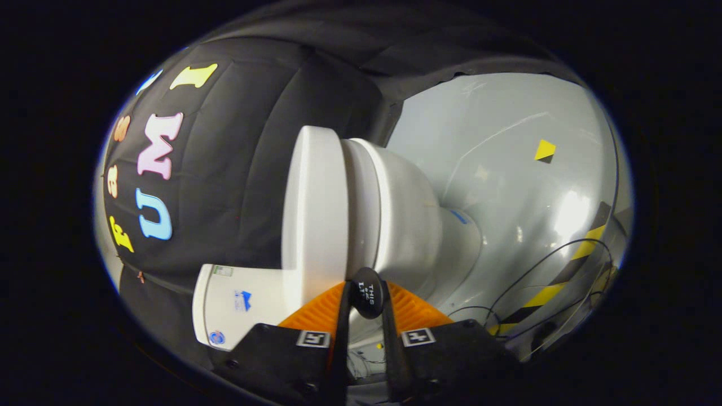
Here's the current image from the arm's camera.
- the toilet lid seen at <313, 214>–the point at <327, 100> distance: 0.711 metres
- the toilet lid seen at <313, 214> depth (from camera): 0.125 metres
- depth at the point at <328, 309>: 0.095 metres
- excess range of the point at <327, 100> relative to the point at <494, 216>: 0.275 metres
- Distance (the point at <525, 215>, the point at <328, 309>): 0.383 metres
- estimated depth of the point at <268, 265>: 0.875 metres
